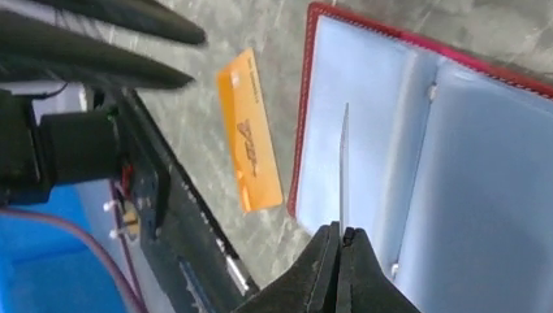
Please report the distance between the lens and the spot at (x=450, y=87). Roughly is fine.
18 centimetres
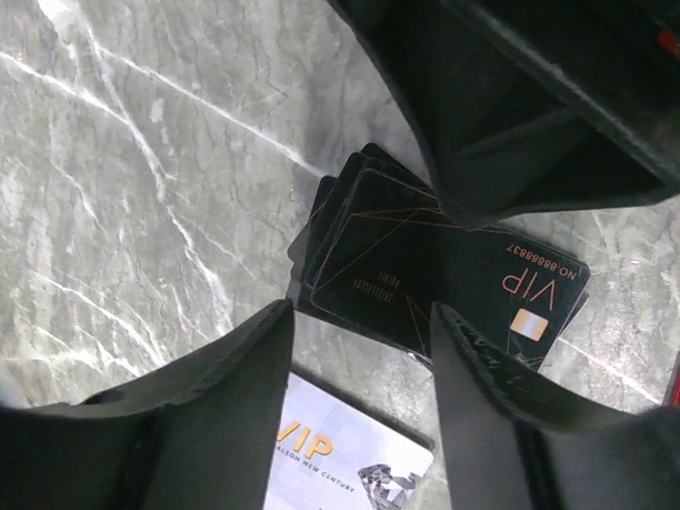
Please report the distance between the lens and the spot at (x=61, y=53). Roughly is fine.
19 centimetres
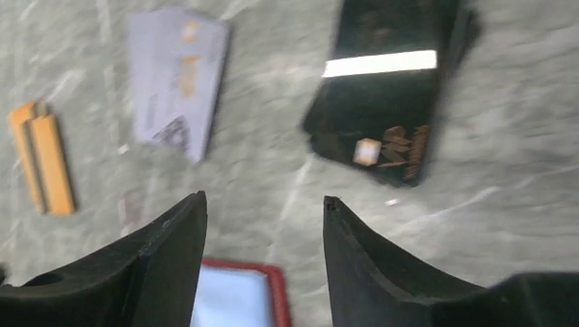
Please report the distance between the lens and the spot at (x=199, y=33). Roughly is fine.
24 centimetres
